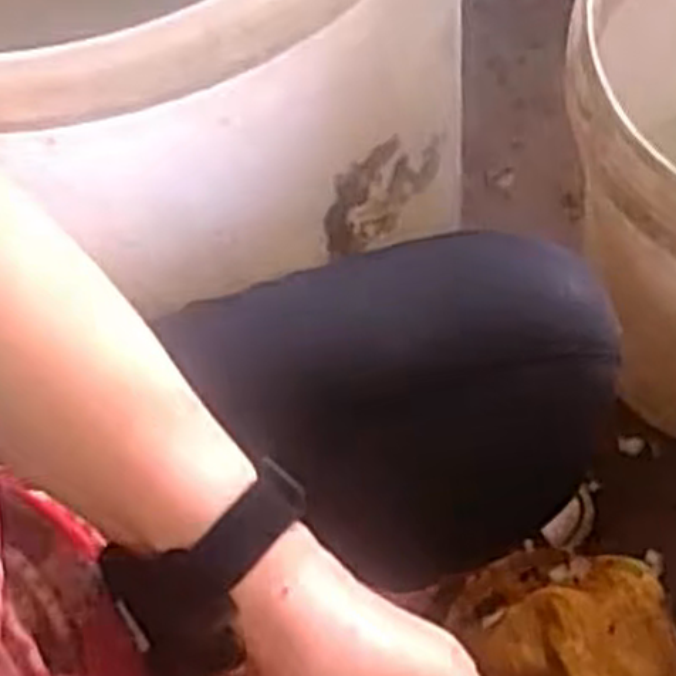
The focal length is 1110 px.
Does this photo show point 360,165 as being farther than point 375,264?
Yes

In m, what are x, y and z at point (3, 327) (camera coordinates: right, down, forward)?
(-0.110, -0.002, 0.401)

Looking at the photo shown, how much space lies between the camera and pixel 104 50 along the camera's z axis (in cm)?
53.3

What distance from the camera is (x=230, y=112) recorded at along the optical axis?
60.2 centimetres

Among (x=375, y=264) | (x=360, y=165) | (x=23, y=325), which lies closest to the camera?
(x=23, y=325)

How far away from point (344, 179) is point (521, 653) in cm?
31.4

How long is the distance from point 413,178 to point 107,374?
16.09 inches

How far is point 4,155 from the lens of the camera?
598 mm

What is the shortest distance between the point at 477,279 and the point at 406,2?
0.699 ft

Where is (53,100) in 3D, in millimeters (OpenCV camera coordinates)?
(-123, -103, 543)

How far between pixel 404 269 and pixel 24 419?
0.660 ft

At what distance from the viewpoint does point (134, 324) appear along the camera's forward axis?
0.424 meters

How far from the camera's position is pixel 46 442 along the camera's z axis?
41.3 cm

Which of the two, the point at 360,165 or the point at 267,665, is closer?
the point at 267,665

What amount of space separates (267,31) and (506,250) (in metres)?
0.144

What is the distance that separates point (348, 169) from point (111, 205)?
146 millimetres

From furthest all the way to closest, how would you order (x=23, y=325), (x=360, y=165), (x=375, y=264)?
(x=360, y=165), (x=375, y=264), (x=23, y=325)

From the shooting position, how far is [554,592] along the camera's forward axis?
0.671m

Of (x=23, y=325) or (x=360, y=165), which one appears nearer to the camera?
(x=23, y=325)

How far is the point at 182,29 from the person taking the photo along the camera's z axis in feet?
1.735

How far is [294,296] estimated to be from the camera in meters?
0.554

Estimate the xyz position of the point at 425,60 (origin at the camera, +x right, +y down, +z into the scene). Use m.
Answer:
(0.056, -0.169, 0.716)

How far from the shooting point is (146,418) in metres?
0.415
